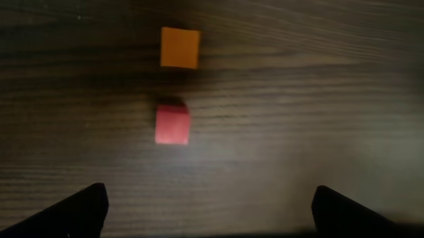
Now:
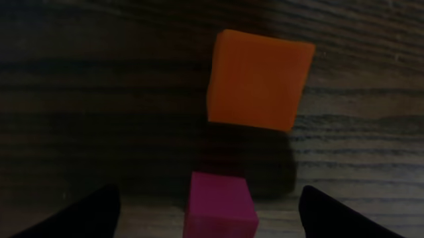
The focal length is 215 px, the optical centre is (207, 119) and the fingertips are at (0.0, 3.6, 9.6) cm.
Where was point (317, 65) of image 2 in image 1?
[212, 43]
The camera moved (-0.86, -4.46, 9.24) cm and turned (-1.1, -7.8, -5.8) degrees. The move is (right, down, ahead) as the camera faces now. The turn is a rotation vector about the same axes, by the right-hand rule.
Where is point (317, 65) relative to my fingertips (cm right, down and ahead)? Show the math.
Match in image 1: (212, 43)
Lens distortion: small
Corrected for the turn = (212, 43) rotated by (1.1, 7.8, 5.8) degrees = (250, 40)
Parallax in x = 250 - 317 = -67 px
Pixels from centre = 250 - 207 = 43 px
Depth = (focal length · move right - pixels from centre · move ahead) / parallax = (215 · (-0.86) - 43 · 9.24) / (-67) = (-184.9 - 397.32) / (-67) = -582.22 / (-67) = 8.7 cm
Right of the camera = (x - centre x) · depth / focal length = (317 - 207) · 8.7 / 215 = 4.5 cm
Down from the camera = (y - centre y) · depth / focal length = (65 - 119) · 8.7 / 215 = -2.2 cm
From the fingertips = (right, down, depth) - fingertips = (4.5, -2.2, 8.7) - (0.0, 3.6, 9.6) = (4.5, -5.8, -0.9) cm
Would the fingertips close on that exact spot? no
